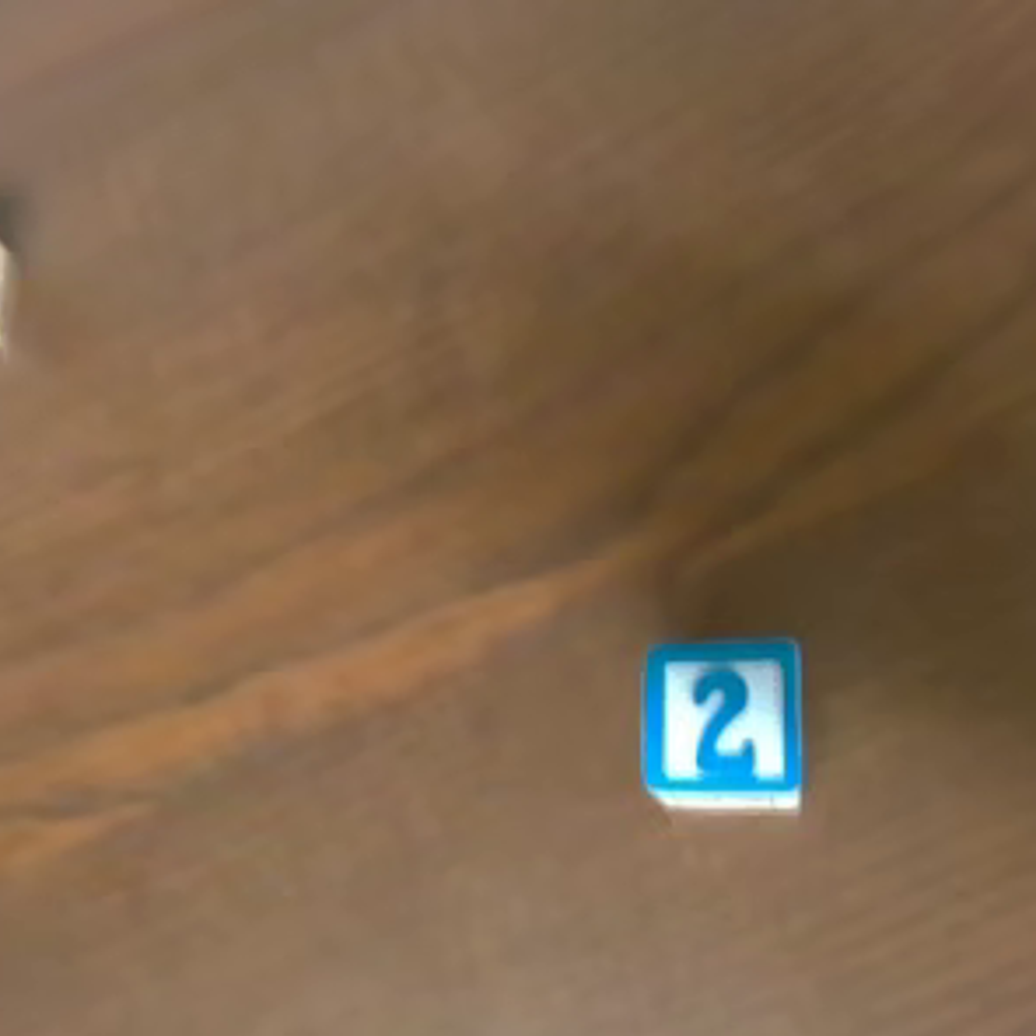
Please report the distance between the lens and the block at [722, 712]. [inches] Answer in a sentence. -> In camera coordinates, the block at [722, 712] has a depth of 8.5 in.
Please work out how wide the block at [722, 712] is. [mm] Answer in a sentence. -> The width of the block at [722, 712] is 29 mm.
